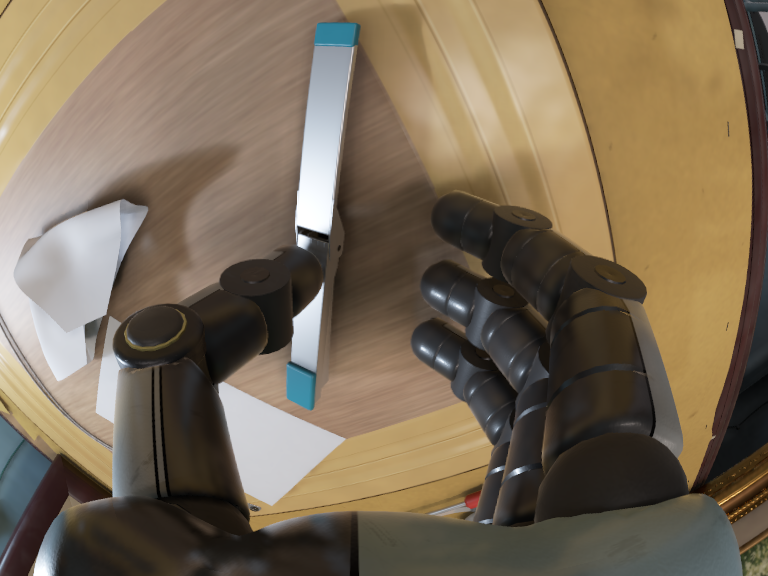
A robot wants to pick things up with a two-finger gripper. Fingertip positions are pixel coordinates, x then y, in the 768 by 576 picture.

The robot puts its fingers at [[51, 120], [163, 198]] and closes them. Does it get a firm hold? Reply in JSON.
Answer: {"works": false, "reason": "slips"}

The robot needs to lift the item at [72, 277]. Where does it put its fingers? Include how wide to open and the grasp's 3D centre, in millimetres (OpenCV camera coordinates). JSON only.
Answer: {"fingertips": [[28, 235], [130, 318]], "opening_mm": 87, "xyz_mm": [-179, -7, 172]}

